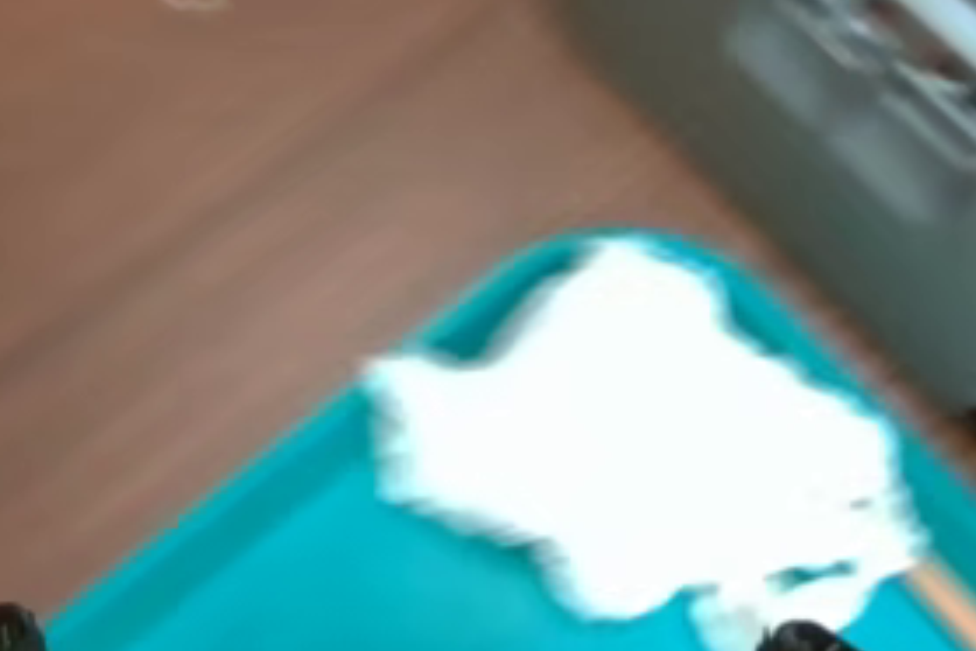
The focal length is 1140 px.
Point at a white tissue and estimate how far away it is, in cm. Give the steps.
Position in the image: (631, 442)
Edges: (560, 598), (726, 327)
Apparent size = √((726 - 560)² + (598 - 327)²) = 318 px
Real size ≈ 7.1 cm
Depth = focal length × real size / apparent size = 1140 × 7.1 / 318 = 25.5 cm
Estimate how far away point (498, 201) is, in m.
0.31
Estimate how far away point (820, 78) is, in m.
0.25
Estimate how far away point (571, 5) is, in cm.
31.2
